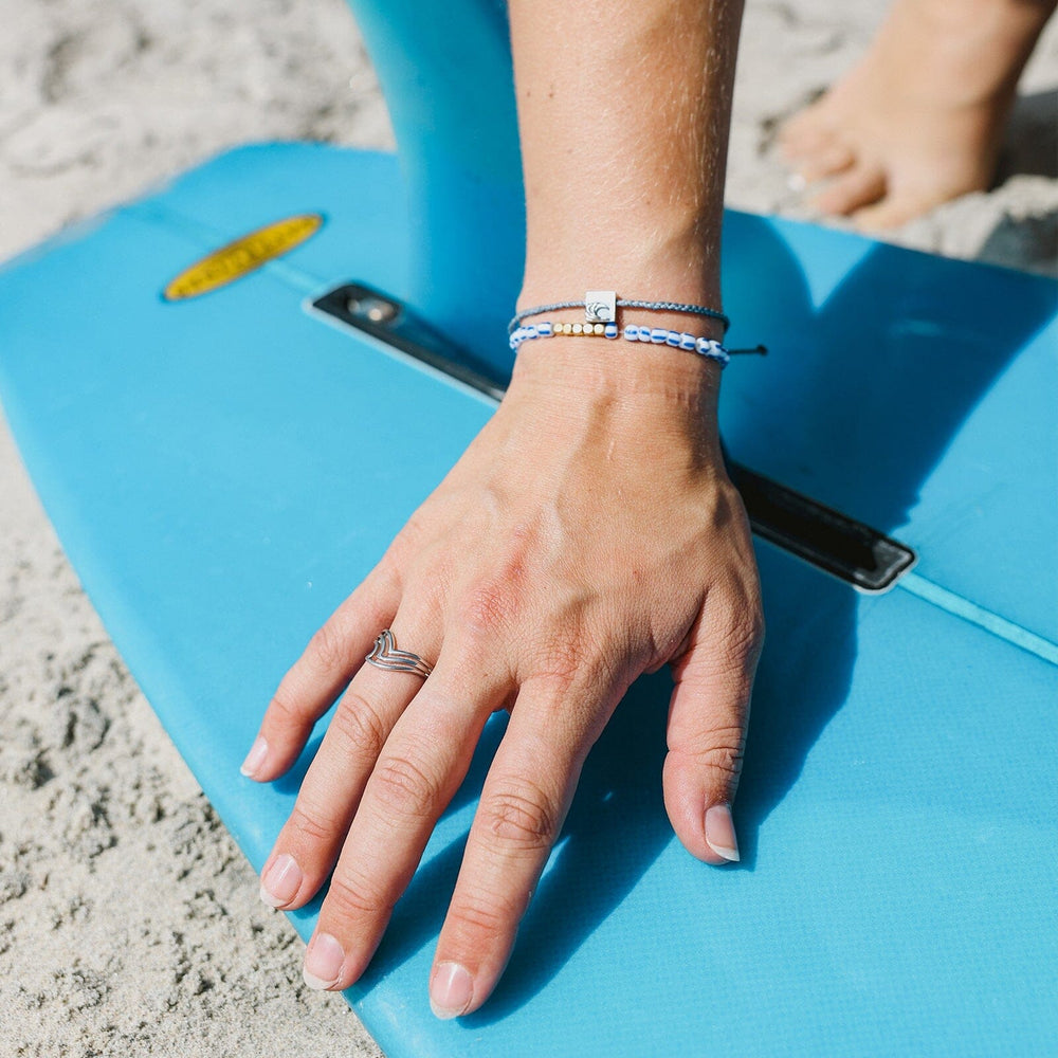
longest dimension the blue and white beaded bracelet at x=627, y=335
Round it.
Roughly 6 centimetres
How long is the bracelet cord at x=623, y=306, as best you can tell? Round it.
Roughly 6 centimetres
